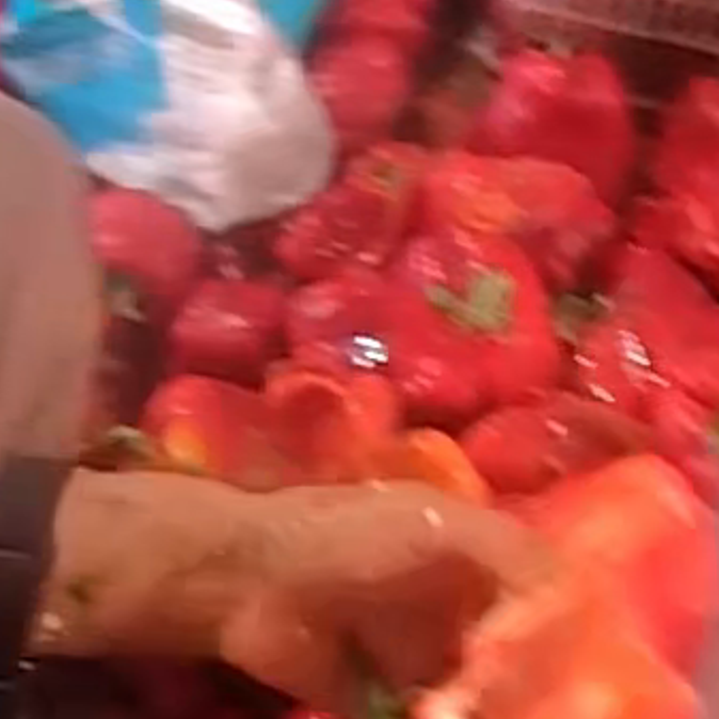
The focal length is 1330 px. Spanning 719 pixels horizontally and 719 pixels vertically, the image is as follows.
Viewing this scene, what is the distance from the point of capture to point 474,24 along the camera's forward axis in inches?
45.06

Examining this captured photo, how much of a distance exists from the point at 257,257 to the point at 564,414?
0.322m

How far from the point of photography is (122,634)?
0.435m

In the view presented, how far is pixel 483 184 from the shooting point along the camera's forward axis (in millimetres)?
876

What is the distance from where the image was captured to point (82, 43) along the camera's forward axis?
0.998m

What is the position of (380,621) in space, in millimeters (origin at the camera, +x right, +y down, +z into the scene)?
(8, 83, 447)

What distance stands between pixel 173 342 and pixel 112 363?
0.053 meters

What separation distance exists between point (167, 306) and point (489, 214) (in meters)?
0.232

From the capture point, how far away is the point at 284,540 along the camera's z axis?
1.413ft

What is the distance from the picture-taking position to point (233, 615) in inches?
17.04

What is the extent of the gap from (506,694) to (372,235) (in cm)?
55.0

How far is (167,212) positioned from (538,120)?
284 mm

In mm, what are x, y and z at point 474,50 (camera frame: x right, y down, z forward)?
(102, -275, 1156)

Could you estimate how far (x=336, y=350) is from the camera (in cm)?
80.2

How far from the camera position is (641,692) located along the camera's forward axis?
335 millimetres

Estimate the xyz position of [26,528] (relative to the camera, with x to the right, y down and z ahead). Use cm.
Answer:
(-10.1, 5.0, 43.0)

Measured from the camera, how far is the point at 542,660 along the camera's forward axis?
38.6cm

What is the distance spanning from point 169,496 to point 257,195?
554 mm
